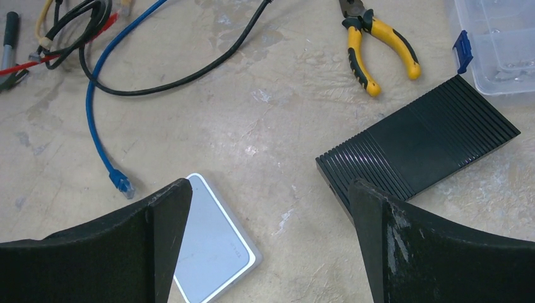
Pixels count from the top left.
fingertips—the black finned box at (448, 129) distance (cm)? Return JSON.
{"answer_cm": 16.4}

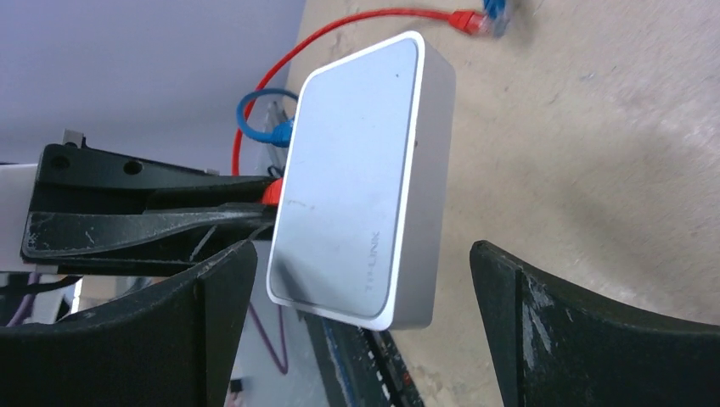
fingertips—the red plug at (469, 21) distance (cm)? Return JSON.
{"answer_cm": 19.3}

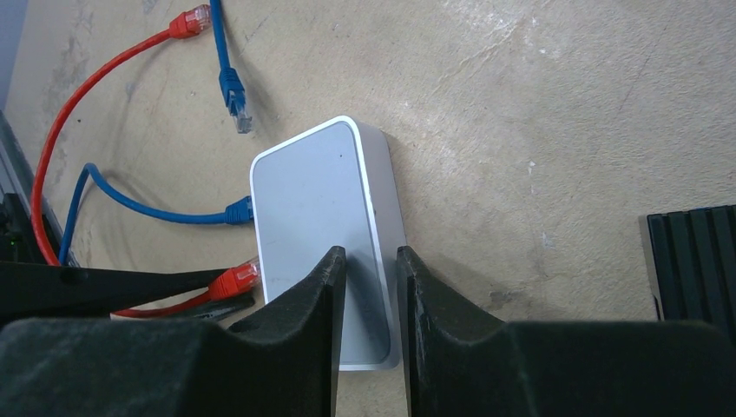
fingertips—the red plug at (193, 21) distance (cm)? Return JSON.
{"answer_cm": 22.2}

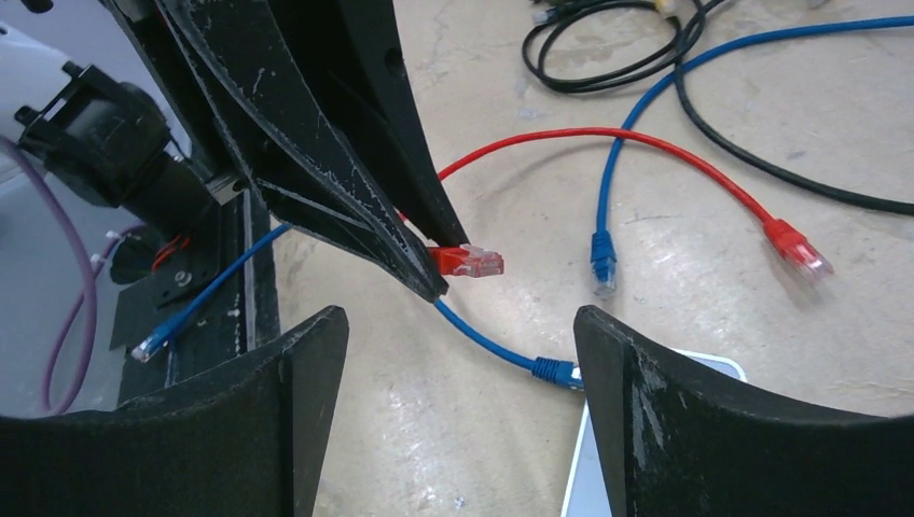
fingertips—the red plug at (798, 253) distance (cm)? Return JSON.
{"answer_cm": 21.2}

